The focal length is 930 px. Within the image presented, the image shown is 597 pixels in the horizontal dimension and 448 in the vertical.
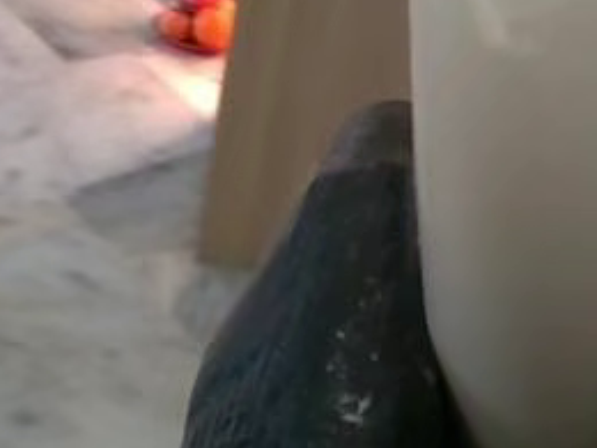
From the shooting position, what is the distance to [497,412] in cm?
6.2

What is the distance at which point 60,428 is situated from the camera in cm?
105.3

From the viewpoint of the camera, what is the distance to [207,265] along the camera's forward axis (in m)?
1.294

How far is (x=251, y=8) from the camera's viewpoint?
1.035 m

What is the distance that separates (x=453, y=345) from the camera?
0.063m
